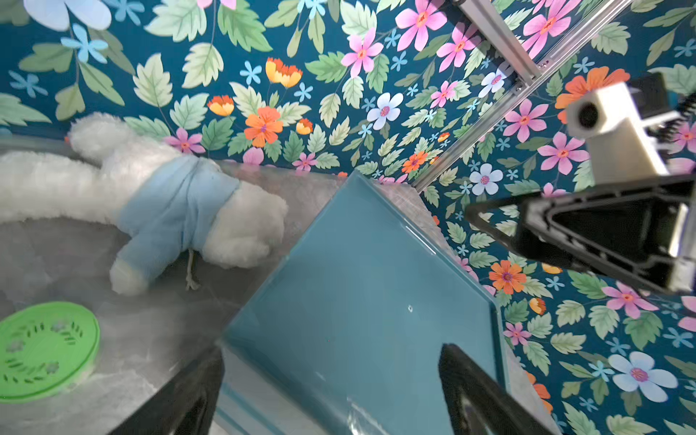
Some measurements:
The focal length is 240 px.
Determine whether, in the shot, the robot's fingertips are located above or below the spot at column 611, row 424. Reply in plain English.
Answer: In the shot, the robot's fingertips are above the spot at column 611, row 424.
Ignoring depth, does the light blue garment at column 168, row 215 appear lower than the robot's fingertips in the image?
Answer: No.
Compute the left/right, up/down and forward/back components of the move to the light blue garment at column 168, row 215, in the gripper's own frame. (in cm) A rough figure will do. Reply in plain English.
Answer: Move 19 cm to the left, 3 cm down and 19 cm forward.
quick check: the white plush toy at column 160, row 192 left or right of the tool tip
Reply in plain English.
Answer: Should be left.
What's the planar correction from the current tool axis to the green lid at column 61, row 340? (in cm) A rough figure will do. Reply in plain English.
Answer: The sideways and vertical offset from the gripper's axis to the green lid at column 61, row 340 is 23 cm to the left and 9 cm down.
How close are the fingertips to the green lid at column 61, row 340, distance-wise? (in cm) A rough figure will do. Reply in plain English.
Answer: Distance is 25 cm.
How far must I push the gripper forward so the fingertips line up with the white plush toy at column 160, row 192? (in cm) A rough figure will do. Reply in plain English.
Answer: Looks like 19 cm.
